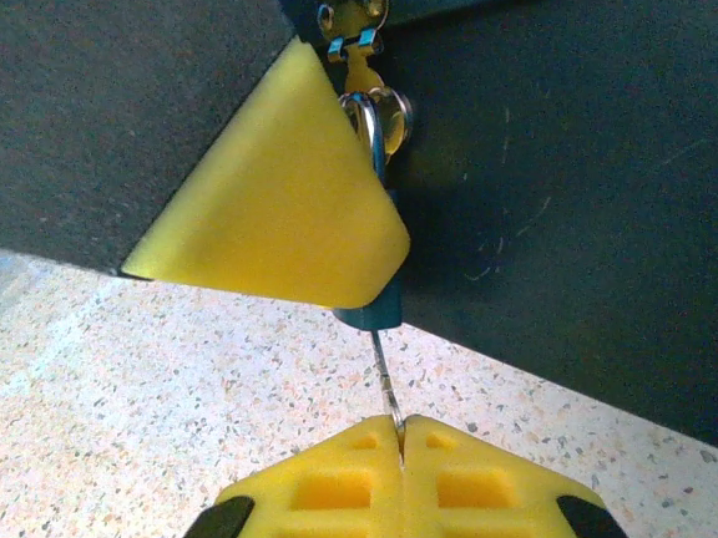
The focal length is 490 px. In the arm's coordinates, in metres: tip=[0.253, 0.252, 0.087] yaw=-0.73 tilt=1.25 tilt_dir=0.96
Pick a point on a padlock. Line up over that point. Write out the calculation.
Padlock: at (379, 311)
Going straight down, the gripper lands at: (403, 443)
Offset right in the picture ≈ 0.004 m
Offset up in the picture ≈ 0.013 m
Picture right, in the arm's axes = (cos(yaw), sin(yaw)) = (cos(-0.73), sin(-0.73)) = (0.745, -0.667)
Picture up, in the arm's axes = (-sin(yaw), cos(yaw)) = (0.667, 0.745)
Move = offset right * picture right + offset up * picture up = 0.004 * (0.745, -0.667) + 0.013 * (0.667, 0.745) = (0.012, 0.007) m
Target = tip + move = (0.253, 0.252) + (0.012, 0.007) = (0.265, 0.259) m
Distance to move = sqrt(0.012^2 + 0.007^2) = 0.014 m
Lined up before moving (within 0.02 m)? 0.014 < 0.02, so yes
